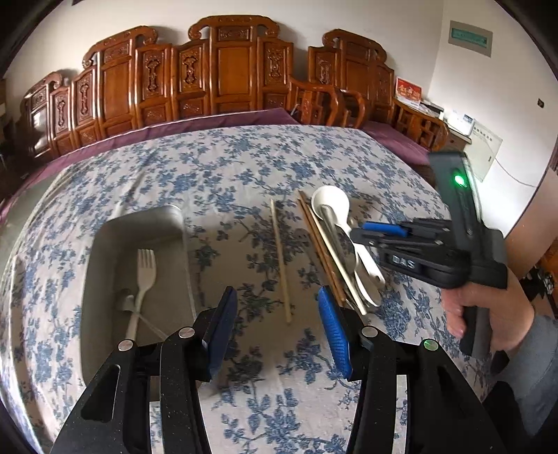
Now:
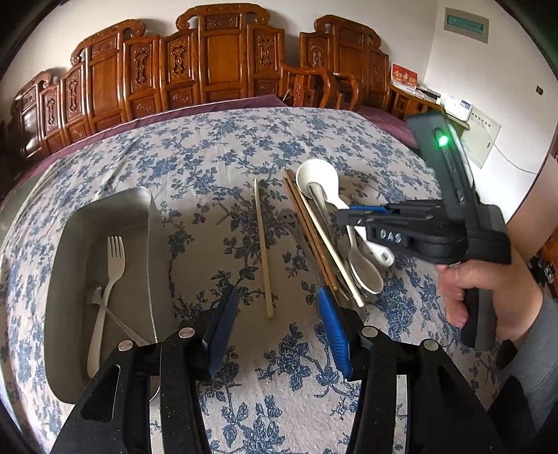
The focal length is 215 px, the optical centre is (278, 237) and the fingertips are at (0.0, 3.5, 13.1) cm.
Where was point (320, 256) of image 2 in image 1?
[330, 272]
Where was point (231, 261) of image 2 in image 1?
[254, 275]
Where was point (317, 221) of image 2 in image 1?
[328, 241]
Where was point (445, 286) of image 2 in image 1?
[448, 302]
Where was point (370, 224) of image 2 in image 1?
[384, 249]
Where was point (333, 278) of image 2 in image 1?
[341, 290]
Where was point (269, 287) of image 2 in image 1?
[287, 298]
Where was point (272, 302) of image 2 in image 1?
[290, 311]
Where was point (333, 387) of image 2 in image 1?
[340, 382]
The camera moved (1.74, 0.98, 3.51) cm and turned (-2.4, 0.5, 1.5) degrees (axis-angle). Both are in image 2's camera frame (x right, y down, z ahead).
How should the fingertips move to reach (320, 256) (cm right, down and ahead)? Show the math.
Same point in image 1: (330, 272)
Lens distortion: small
Without the rotation = (330, 272) rotated by (2.4, -0.5, -1.5) degrees = (328, 261)
Disparity in x = 328 − 320 = 8 px, too small to triangulate
Depth by eye ≈ 21.0 cm
Right of the camera = (x − centre x) × depth / focal length = (320 − 278) × 21.0 / 215 = 4.1 cm
Down from the camera = (y − centre y) × depth / focal length = (256 − 237) × 21.0 / 215 = 1.9 cm
From the fingertips = (right, down, depth) − fingertips = (4.1, 1.9, 21.0) − (0.0, 3.5, 13.1) = (4.1, -1.6, 7.9) cm
Is that point where the fingertips would close? no
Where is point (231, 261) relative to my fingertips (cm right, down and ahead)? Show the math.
Same point in image 1: (254, 275)
Lens distortion: small
Without the rotation = (254, 275) rotated by (2.4, -0.5, -1.5) degrees = (253, 266)
Disparity in x = 253 − 231 = 22 px
Pixels from centre = 253 − 278 = -25 px
Depth = (focal length × move right − pixels from centre × move ahead) / disparity = (215 × 1.74 − (-25) × 3.51) / 22 = (374.1 − (-87.75)) / 22 = 461.85 / 22 = 21.0 cm
Right of the camera = (x − centre x) × depth / focal length = (231 − 278) × 21.0 / 215 = -4.6 cm
Down from the camera = (y − centre y) × depth / focal length = (261 − 237) × 21.0 / 215 = 2.3 cm
From the fingertips = (right, down, depth) − fingertips = (-4.6, 2.3, 21.0) − (0.0, 3.5, 13.1) = (-4.6, -1.2, 7.9) cm
Is that point where the fingertips would close? no
